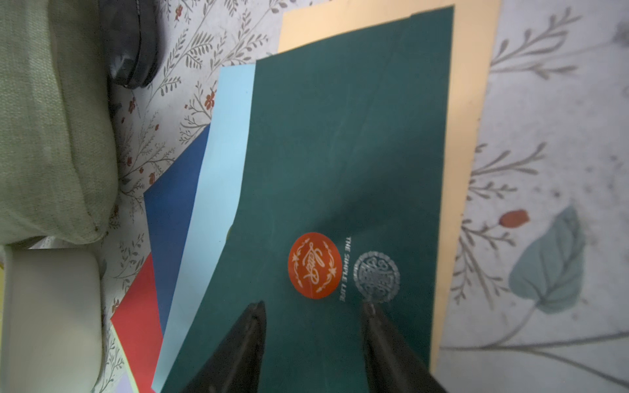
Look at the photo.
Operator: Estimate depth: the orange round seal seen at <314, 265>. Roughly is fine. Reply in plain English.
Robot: The camera is 0.11 metres from the orange round seal seen at <314, 265>.
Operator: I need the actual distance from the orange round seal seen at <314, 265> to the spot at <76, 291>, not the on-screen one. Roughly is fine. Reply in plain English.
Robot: Around 0.28 metres, point to point.
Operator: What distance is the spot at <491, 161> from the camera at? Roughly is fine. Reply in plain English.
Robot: About 0.08 metres.
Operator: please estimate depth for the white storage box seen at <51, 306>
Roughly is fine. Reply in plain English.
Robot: Close to 0.21 metres.
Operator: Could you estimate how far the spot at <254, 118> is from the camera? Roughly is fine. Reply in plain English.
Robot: That's 0.15 metres.
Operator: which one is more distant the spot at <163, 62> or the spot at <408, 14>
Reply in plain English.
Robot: the spot at <163, 62>
